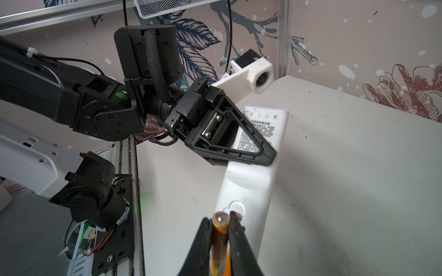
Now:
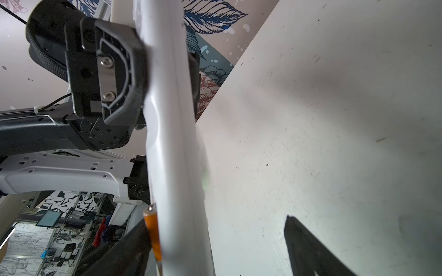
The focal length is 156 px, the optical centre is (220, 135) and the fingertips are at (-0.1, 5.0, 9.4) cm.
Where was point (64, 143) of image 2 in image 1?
[40, 104]
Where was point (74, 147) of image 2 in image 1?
[53, 115]
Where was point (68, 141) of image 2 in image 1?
[55, 107]
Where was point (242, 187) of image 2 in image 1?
[197, 218]
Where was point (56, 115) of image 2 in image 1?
[63, 76]
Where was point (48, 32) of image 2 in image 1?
[162, 47]
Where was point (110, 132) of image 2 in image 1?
[119, 126]
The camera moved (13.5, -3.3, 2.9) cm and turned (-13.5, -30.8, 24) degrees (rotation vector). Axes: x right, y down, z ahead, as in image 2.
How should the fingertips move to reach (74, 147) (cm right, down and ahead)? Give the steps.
In image 1: (53, 115)
Lens distortion: small
With the camera's turn undone = (53, 115) rotated by (13.5, 30.8, -24) degrees = (170, 125)
Shift in x = 170 − 74 = 96 px
Pixels from centre = 170 − 220 = -50 px
Depth = (focal length × move right − pixels from centre × move ahead) ÷ shift = (156 × 13.5 − (-50) × 2.9) ÷ 96 = (2106 − (-145)) ÷ 96 = 2251 ÷ 96 = 23.4 cm
Right of the camera ≈ -22.1 cm
Down from the camera ≈ 1.6 cm
From the fingertips = (right, down, depth) − fingertips = (-22.1, 1.6, 23.4) − (-0.1, 5.0, 9.4) = (-22.0, -3.4, 14.0) cm
Between the fingers? no
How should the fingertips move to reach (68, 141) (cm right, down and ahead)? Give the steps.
In image 1: (55, 107)
Lens distortion: small
With the camera's turn undone = (55, 107) rotated by (13.5, 30.8, -24) degrees = (169, 119)
Shift in x = 169 − 68 = 101 px
Pixels from centre = 169 − 220 = -51 px
Depth = (focal length × move right − pixels from centre × move ahead) ÷ shift = (156 × 13.5 − (-51) × 2.9) ÷ 101 = (2106 − (-147.9)) ÷ 101 = 2253.9 ÷ 101 = 22.3 cm
Right of the camera ≈ -21.9 cm
Down from the camera ≈ 0.7 cm
From the fingertips = (right, down, depth) − fingertips = (-21.9, 0.7, 22.3) − (-0.1, 5.0, 9.4) = (-21.8, -4.3, 12.9) cm
Between the fingers? no
